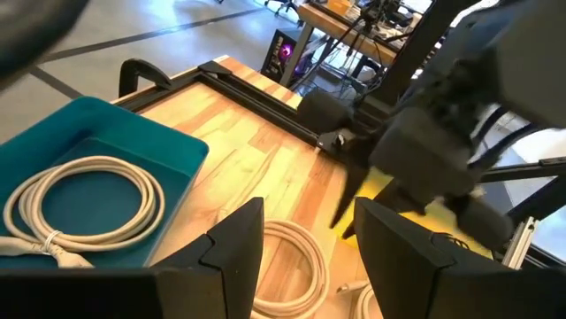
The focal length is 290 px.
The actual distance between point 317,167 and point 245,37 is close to 10.8 feet.
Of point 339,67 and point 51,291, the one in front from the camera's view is point 51,291.
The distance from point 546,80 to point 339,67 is 10.1 feet.
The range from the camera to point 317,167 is 1.9 feet.
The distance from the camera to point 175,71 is 7.7 feet.
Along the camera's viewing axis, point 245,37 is 11.3 feet out.
